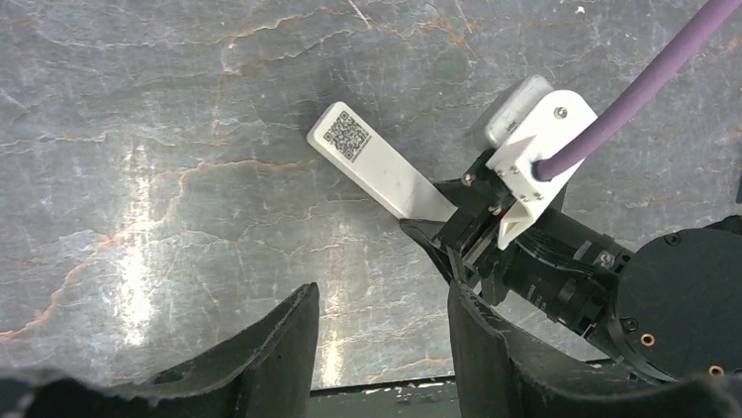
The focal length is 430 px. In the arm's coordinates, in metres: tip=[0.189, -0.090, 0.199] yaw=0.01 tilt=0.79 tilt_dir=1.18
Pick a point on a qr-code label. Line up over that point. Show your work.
Qr-code label: at (346, 134)
Where the gripper would land: (291, 227)
Gap right in the image ≈ 0.035 m
Gap up in the image ≈ 0.068 m
Image right, in the arm's axes = (cos(yaw), sin(yaw)) = (cos(0.01), sin(0.01)) = (1.000, 0.010)
Image up, in the arm's axes = (-sin(yaw), cos(yaw)) = (-0.010, 1.000)
Move = gap right × image right + gap up × image up = 0.035 × (1.000, 0.010) + 0.068 × (-0.010, 1.000) = (0.034, 0.068) m
New position = tip + move = (0.189, -0.090) + (0.034, 0.068) = (0.223, -0.022) m
Distance to move = √(0.034² + 0.068²) = 0.076 m
Already lined up (within 0.02 m)? 0.076 ≥ 0.02, so no
